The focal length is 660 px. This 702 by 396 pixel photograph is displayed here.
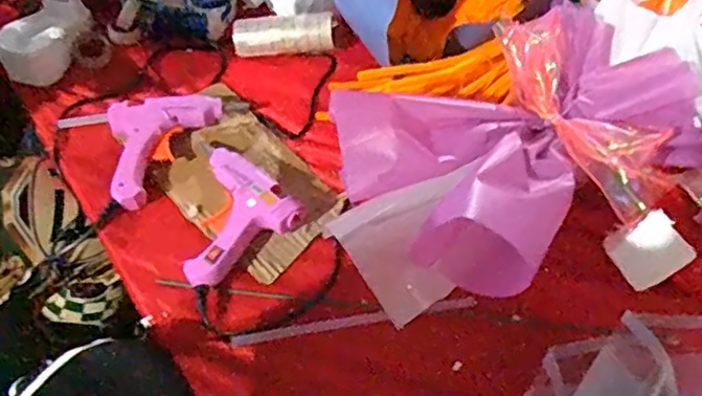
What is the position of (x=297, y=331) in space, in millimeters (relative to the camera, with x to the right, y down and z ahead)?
(-41, 103, 503)

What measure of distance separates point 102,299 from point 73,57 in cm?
25.8

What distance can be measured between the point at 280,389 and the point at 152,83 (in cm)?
33.5

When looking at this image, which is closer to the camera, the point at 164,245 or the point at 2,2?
the point at 164,245

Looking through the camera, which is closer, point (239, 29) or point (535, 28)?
point (535, 28)

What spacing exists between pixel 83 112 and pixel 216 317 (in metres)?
0.257

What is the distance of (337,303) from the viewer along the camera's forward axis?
51.4 cm

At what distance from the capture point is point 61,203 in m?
0.625

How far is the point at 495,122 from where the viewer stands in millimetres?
499

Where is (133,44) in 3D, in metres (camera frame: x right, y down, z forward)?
(-0.224, -0.158, 0.673)

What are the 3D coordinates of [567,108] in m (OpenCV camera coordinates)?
(0.163, -0.068, 0.500)

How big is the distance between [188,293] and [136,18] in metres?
0.304

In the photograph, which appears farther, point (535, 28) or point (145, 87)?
point (145, 87)

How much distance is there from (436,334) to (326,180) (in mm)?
175

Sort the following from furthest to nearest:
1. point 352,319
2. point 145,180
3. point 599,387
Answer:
point 145,180, point 352,319, point 599,387

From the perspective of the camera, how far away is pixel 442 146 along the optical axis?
0.493 m

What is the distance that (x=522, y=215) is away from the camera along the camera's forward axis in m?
0.406

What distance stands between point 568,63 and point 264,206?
26.5cm

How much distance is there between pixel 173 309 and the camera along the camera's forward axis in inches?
20.09

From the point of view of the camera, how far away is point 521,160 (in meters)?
0.446

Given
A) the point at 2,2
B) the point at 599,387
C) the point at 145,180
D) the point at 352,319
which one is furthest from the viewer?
the point at 2,2

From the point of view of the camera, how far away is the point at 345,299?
20.28 inches

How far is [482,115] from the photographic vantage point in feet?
1.639
